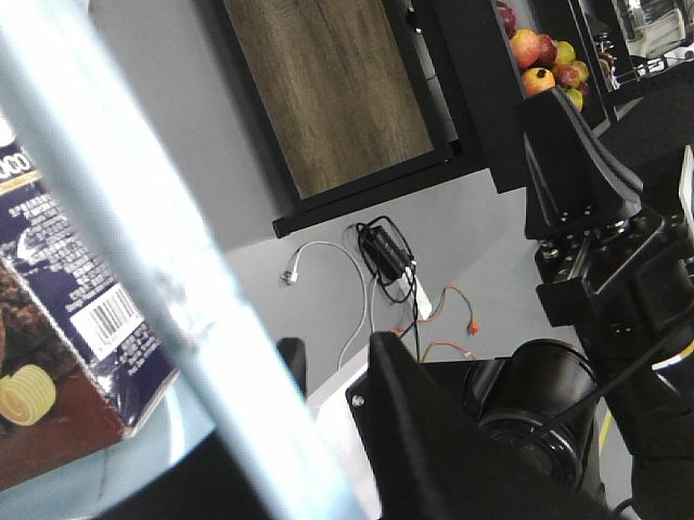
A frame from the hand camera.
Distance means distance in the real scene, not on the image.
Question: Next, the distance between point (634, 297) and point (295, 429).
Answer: 25.7 centimeters

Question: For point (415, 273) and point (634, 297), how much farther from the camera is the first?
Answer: 151.6 centimeters

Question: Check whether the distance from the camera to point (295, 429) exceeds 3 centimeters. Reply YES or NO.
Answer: YES

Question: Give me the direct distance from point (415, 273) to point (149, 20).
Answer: 108.5 centimeters

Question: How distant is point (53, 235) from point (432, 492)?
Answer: 16.1 centimeters

